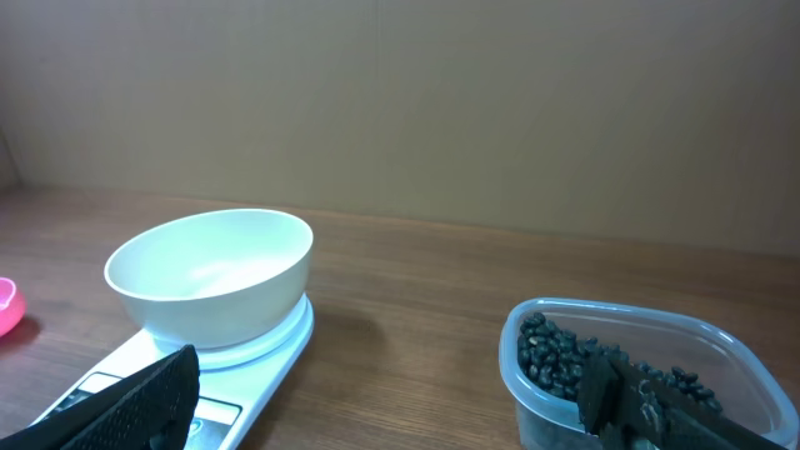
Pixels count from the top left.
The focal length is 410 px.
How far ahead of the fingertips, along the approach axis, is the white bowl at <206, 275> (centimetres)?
Close to 27.2 cm.
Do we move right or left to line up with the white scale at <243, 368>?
That's left.
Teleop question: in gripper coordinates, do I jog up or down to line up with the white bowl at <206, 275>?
In the gripper's frame, the vertical direction toward the white bowl at <206, 275> is down.
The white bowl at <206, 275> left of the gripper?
Yes.
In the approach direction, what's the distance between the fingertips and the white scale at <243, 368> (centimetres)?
Around 17.3 cm forward.
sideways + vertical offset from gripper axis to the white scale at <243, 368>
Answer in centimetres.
It's 12.4 cm left and 16.8 cm down in the gripper's frame.
